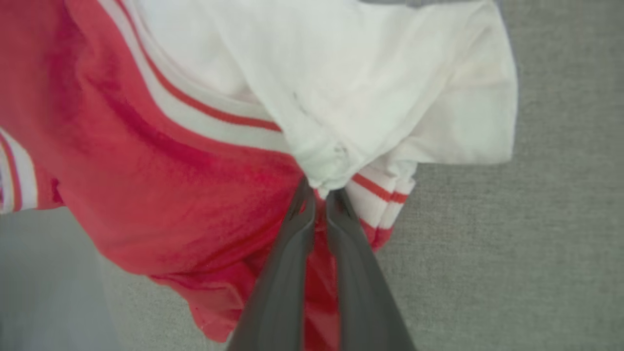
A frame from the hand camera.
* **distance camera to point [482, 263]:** 95 millimetres
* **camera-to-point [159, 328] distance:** 142 millimetres
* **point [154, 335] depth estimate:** 144 millimetres
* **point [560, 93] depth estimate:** 83 millimetres
